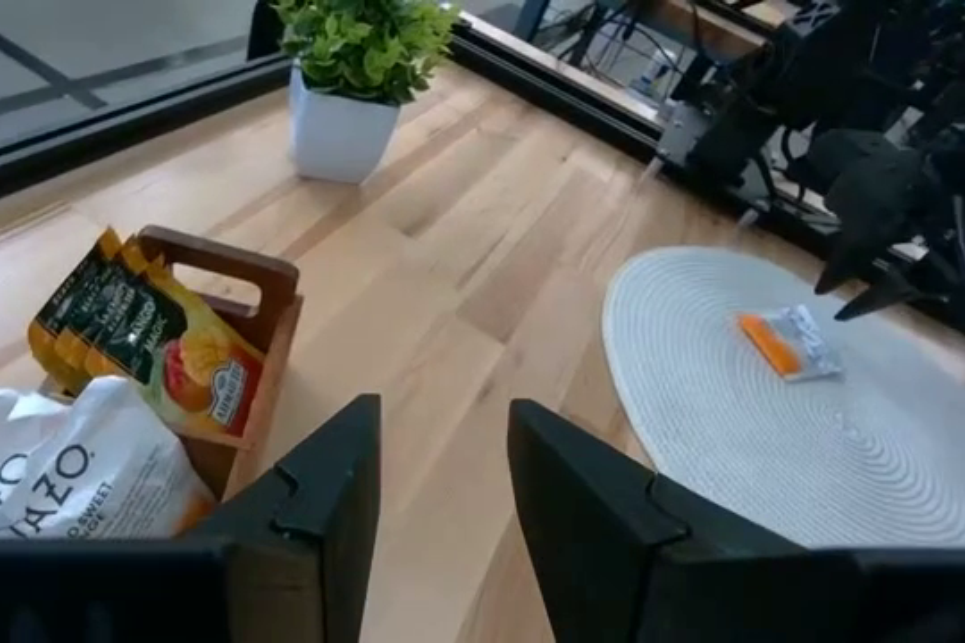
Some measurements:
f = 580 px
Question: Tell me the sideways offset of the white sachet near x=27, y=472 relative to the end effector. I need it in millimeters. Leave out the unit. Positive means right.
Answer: -114

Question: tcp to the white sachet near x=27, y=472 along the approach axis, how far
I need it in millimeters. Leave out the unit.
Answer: 38

